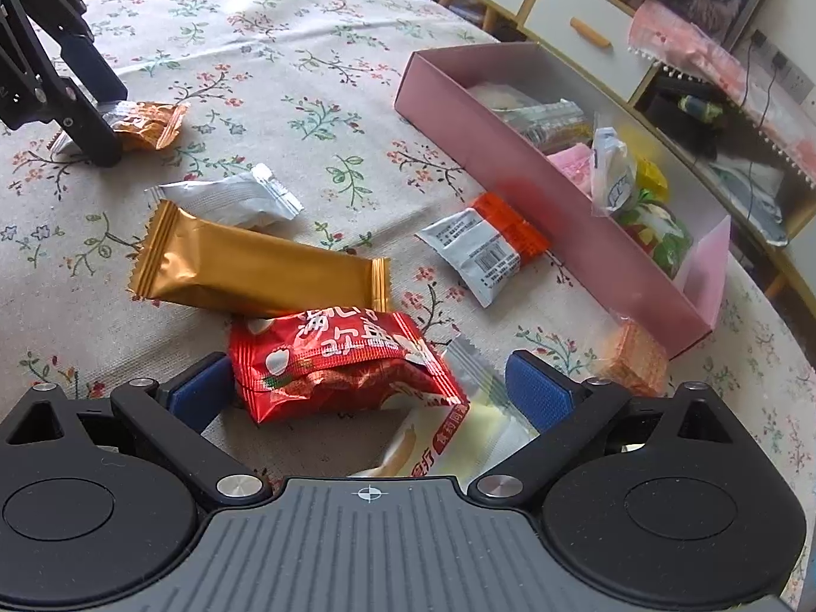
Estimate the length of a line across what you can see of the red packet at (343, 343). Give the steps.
True size ≈ 3.6 cm
Edges: (340, 307), (349, 410)
Apparent size = √((349 - 340)² + (410 - 307)²) = 103 px
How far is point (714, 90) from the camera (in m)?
0.751
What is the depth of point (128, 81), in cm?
24.3
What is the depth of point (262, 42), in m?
0.313
